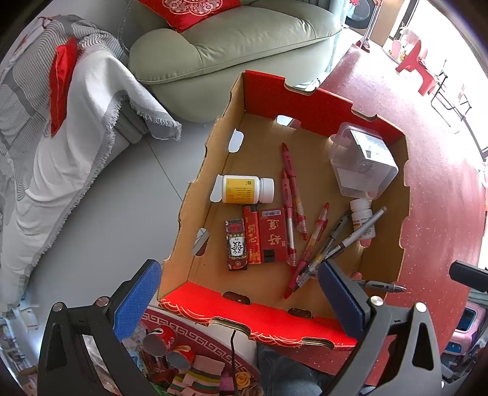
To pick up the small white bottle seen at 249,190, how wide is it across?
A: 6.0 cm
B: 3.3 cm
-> B
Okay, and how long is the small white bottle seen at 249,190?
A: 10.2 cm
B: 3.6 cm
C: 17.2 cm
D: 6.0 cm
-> D
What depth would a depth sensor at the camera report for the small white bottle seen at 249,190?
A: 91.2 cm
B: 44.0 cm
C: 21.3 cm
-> C
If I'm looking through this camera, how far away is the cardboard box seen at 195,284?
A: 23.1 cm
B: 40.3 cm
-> A
